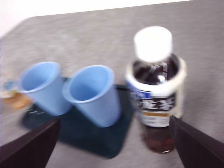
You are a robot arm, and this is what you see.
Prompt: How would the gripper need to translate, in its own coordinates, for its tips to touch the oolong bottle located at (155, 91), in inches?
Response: 1.5 in right, 0.4 in up, 1.4 in forward

